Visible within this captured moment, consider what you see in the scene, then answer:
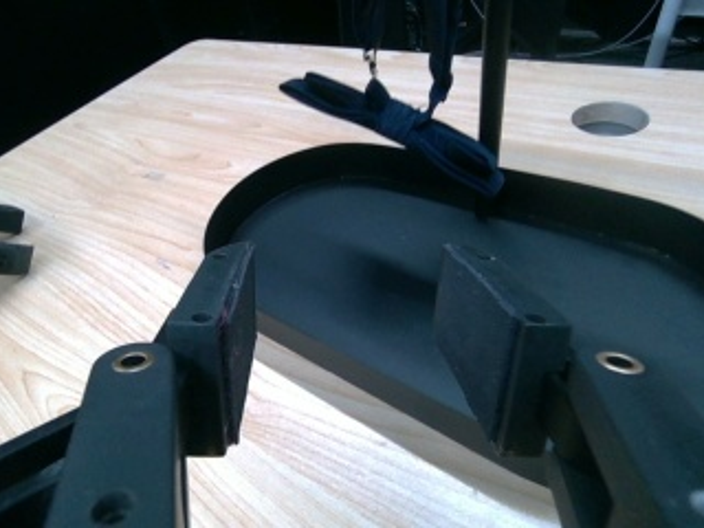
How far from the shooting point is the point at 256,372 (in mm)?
251

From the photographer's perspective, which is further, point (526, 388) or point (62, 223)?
point (62, 223)

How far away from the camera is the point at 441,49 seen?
211 millimetres

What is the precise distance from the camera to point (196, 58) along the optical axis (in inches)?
23.75

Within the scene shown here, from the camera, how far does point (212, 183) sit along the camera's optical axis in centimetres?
38.8

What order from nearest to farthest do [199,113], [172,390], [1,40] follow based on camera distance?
[172,390], [199,113], [1,40]

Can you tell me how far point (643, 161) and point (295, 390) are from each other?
0.881 feet

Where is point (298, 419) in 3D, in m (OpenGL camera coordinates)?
(-0.026, -0.075, -0.230)

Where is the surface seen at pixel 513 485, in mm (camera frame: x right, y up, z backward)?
(65, -89, -199)

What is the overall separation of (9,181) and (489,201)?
0.456 m

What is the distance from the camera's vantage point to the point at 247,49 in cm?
59.2

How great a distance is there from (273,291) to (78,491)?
0.798 feet

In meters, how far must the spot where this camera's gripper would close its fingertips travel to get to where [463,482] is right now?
0.131

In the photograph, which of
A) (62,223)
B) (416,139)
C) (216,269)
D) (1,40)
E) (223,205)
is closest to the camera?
(216,269)

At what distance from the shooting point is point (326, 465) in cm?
21.2

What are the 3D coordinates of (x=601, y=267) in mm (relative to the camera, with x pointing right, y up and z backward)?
(131, -2, -266)

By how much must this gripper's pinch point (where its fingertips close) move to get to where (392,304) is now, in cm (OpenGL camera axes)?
(2.4, -1.6, -15.5)

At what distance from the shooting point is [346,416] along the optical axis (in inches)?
8.95

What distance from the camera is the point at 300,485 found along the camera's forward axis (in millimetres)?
208

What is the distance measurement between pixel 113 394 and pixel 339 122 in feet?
1.297

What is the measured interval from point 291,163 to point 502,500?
0.806 feet

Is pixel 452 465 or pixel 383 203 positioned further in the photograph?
pixel 383 203

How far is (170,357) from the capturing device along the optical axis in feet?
0.224

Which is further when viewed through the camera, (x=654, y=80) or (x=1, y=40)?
(x=1, y=40)

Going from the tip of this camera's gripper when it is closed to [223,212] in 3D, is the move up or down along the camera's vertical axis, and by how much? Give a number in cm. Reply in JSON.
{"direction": "up", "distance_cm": 4.1}

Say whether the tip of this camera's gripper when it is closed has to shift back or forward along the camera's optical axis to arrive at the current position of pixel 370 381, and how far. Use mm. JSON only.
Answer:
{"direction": "forward", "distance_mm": 109}

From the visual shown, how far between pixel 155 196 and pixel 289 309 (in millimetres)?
189
